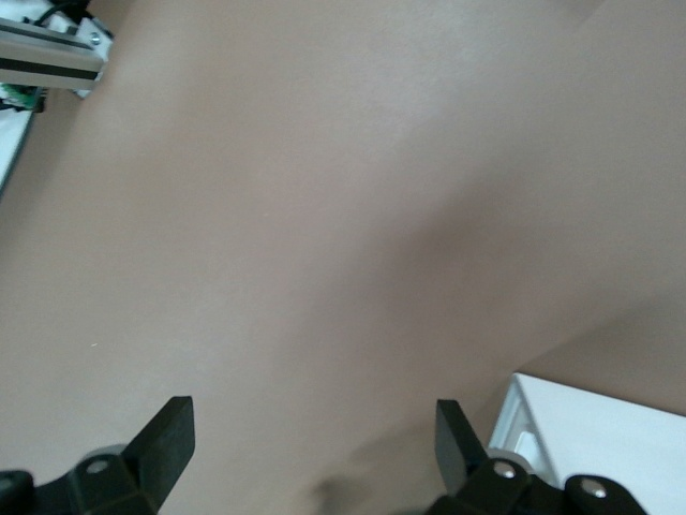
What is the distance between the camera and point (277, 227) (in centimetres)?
46.7

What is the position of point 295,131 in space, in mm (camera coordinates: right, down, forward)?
(-52, -132, 429)

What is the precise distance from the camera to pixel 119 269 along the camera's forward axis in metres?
0.523

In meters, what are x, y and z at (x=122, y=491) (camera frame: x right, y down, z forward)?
(-0.054, 0.056, 0.099)

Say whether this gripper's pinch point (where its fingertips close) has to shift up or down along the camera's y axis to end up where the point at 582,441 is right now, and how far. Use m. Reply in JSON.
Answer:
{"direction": "down", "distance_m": 0.102}

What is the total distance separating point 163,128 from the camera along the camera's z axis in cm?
45.3

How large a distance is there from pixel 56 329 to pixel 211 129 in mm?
376

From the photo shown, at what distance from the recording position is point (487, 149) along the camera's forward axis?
401mm

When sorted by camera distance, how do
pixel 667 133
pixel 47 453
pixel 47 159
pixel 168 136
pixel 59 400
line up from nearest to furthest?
pixel 667 133 < pixel 168 136 < pixel 47 159 < pixel 59 400 < pixel 47 453

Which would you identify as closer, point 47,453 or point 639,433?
point 639,433

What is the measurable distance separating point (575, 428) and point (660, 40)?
1.140 feet

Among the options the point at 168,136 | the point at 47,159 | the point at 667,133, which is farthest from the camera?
the point at 47,159

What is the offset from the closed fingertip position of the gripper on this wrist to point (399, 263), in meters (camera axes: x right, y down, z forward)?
(0.069, -0.055, 0.291)

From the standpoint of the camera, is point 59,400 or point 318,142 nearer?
point 318,142

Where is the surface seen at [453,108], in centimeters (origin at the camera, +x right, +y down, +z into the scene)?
(10.3, -14.3, 39.5)

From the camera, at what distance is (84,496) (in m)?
0.096

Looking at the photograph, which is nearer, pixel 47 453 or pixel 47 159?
pixel 47 159

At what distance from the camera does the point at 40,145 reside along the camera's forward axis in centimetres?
48.6

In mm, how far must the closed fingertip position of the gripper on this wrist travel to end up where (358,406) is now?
382

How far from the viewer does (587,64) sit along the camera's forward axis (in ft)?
1.194

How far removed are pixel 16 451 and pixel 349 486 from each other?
55.4 centimetres

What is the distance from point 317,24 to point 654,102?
0.313m

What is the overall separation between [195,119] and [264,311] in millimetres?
231

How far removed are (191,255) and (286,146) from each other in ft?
0.589

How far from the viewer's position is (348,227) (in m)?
0.452

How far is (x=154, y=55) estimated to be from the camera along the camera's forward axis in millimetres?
429

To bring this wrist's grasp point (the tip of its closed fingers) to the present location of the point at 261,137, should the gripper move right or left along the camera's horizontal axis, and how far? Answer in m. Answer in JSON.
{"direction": "left", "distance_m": 0.079}
